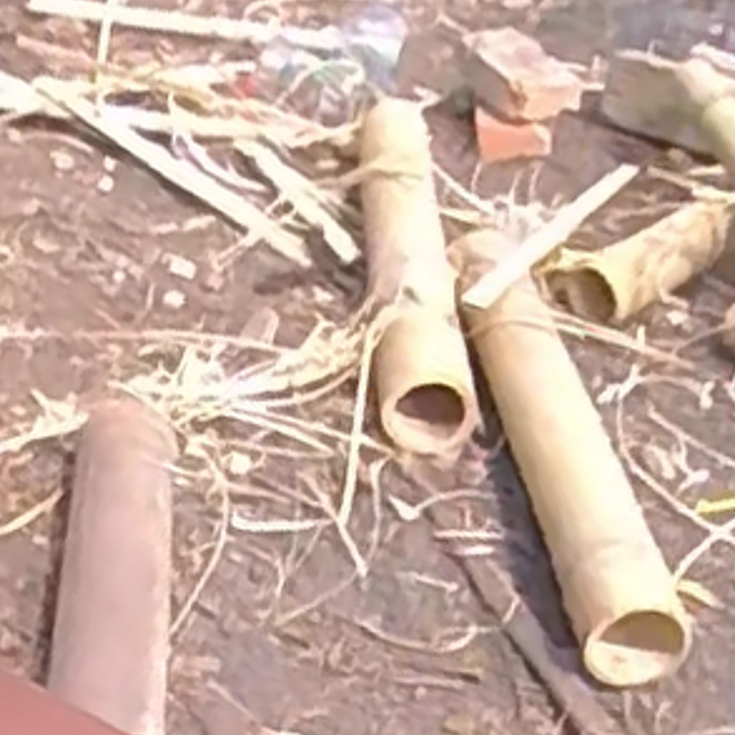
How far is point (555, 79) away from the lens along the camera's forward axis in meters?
1.560

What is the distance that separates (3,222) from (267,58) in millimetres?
349

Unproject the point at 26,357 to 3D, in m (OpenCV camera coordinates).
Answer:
(-0.284, -0.008, 1.266)

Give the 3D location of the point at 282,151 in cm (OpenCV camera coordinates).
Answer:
(-8.4, -21.2, 151.8)

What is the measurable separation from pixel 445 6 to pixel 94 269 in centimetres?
66.5

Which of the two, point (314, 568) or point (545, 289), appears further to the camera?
point (545, 289)

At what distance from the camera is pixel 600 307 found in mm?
1326

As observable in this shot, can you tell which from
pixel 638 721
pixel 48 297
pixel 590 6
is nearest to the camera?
pixel 638 721

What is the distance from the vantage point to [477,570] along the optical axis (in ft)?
3.436

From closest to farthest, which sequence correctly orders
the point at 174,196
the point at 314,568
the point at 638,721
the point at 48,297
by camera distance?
the point at 638,721 → the point at 314,568 → the point at 48,297 → the point at 174,196

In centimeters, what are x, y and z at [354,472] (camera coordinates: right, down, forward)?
(-0.9, 7.9, 112.2)

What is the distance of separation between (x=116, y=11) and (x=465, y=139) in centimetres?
49.7

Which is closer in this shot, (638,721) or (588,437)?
(638,721)

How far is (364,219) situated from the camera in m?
1.402

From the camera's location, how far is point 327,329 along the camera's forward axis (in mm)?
1258

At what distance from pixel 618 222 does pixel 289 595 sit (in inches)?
21.40

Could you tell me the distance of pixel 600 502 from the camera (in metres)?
1.024

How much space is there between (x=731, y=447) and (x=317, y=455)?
1.045 ft

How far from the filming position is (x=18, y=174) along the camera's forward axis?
1521mm

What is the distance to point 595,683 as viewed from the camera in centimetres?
95.1

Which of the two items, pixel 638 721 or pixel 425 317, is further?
pixel 425 317

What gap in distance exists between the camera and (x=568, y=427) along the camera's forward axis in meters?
1.086

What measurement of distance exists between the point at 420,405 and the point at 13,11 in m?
0.944
